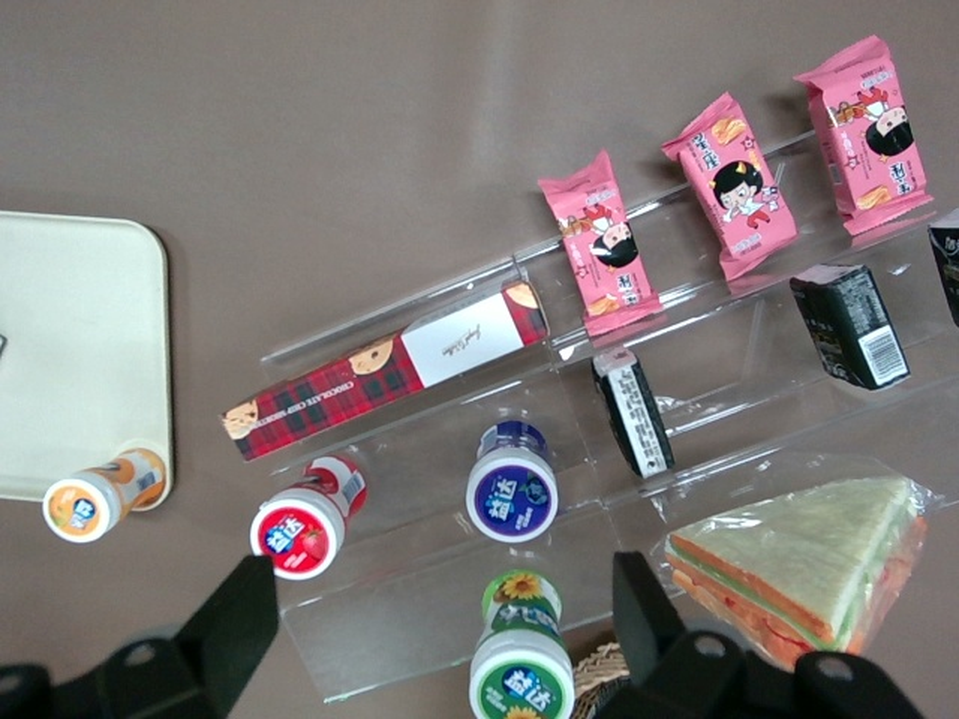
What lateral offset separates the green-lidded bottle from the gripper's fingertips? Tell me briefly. 2.6 centimeters to the right, more or less.
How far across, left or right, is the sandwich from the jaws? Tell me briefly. Estimate: 16.9 centimeters to the right.
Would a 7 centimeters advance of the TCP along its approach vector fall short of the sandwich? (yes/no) Yes.
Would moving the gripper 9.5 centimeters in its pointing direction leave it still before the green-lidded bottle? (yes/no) Yes.
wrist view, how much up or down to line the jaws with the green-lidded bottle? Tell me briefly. Target offset 11.6 centimeters down.
